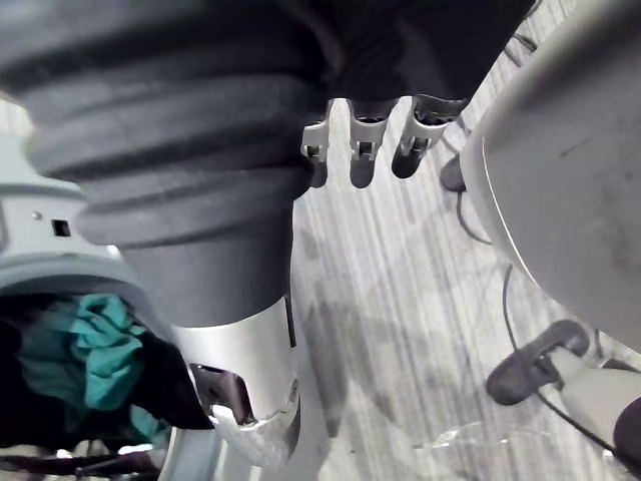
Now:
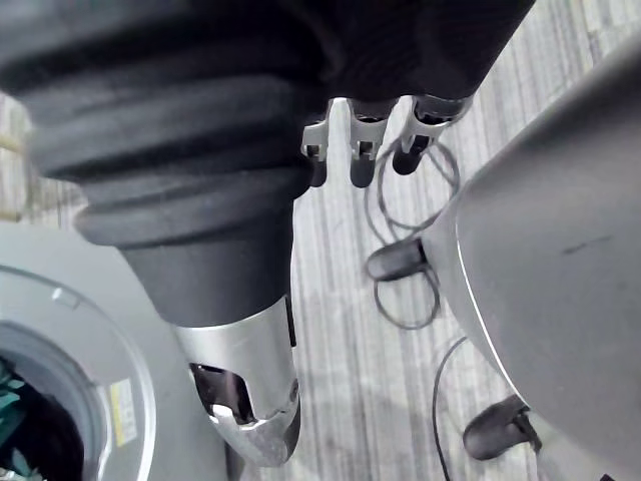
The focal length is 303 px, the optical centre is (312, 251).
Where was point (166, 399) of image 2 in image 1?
hidden
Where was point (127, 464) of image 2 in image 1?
hidden
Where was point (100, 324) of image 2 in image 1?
hidden
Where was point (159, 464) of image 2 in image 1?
hidden
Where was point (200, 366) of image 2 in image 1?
on the gripper
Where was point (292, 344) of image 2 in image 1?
on the gripper
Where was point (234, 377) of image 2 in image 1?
on the gripper
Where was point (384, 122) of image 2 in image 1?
on the gripper
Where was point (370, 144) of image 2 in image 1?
on the gripper
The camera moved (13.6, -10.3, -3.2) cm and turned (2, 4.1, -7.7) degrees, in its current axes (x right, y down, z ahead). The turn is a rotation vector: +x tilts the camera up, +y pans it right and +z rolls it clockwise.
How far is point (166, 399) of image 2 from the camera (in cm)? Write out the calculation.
Same point in image 1: hidden, so can't triangulate
Estimated depth ≈ 51.7 cm
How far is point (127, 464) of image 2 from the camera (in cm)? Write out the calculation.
Same point in image 1: hidden, so can't triangulate
Estimated depth ≈ 44.7 cm
